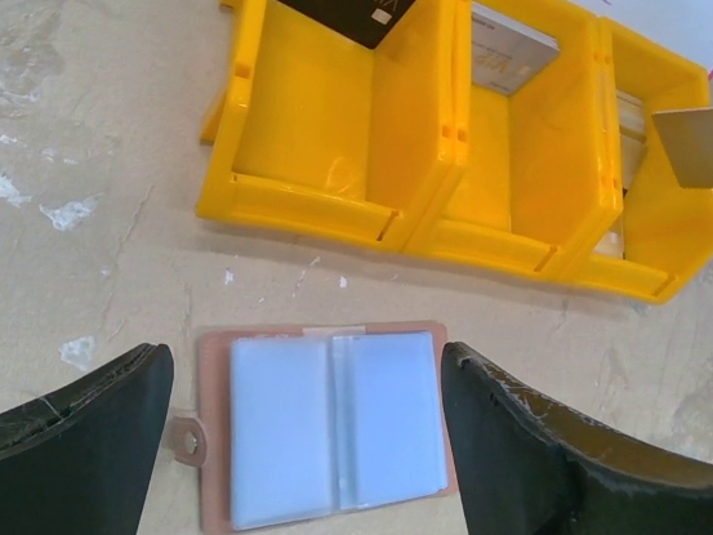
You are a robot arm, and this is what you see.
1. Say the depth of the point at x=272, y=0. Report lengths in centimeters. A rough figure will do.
Approximately 35 cm
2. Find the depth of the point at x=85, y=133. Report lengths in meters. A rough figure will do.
Approximately 0.28 m
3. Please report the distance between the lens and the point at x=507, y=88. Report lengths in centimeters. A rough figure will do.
Approximately 42 cm
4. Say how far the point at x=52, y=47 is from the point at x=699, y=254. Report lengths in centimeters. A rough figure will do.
Approximately 44 cm
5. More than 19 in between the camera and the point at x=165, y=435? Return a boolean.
False
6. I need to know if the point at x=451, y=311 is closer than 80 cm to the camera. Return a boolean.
True
